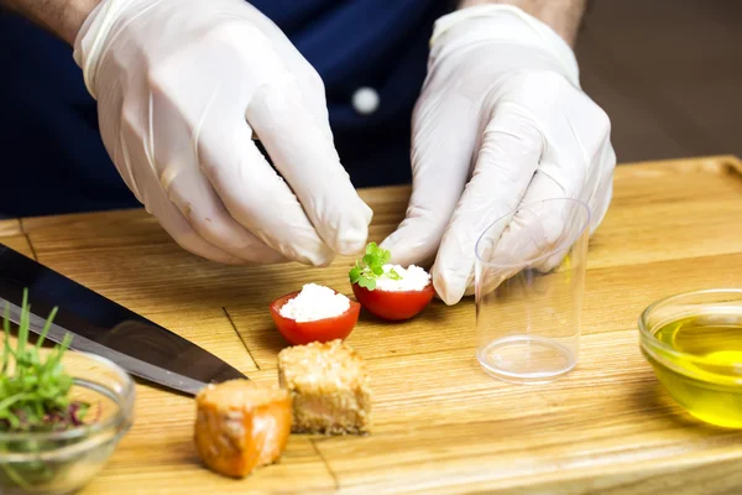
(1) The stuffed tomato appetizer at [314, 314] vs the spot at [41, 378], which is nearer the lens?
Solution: the spot at [41, 378]
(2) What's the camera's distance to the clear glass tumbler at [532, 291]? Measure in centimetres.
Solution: 67.6cm
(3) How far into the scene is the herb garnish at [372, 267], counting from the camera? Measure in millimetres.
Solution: 695mm
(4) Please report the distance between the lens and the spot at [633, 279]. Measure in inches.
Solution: 29.9in
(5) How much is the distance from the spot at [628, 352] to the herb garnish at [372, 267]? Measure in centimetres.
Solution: 12.3cm
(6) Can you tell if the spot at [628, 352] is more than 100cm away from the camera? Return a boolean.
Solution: false
